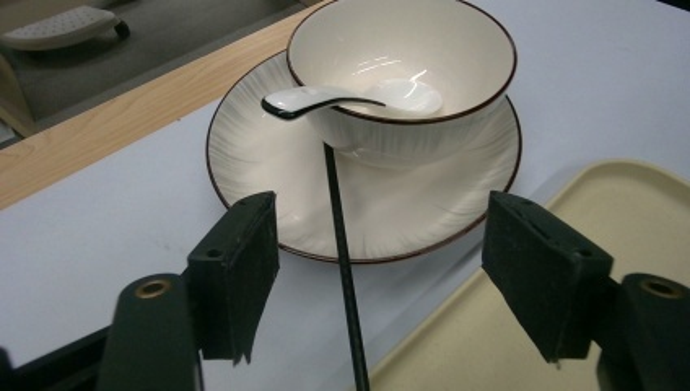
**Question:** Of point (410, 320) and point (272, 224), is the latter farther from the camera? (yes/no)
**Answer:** No

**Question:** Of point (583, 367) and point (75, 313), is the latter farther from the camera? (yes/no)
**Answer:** Yes

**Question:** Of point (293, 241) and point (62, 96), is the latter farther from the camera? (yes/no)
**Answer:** Yes

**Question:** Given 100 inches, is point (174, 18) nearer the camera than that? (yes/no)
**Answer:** Yes

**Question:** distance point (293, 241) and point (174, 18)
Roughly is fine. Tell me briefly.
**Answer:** Straight line: 68 inches.

